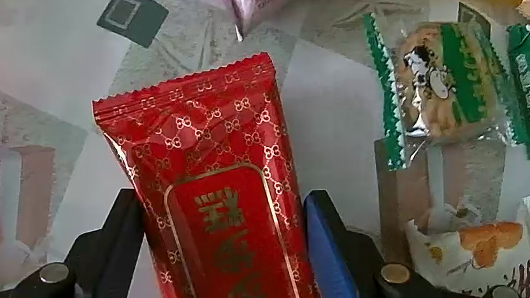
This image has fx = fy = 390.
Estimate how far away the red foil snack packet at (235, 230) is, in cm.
12.0
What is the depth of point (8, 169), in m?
0.129
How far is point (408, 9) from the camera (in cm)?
17.1
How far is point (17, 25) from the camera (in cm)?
14.2
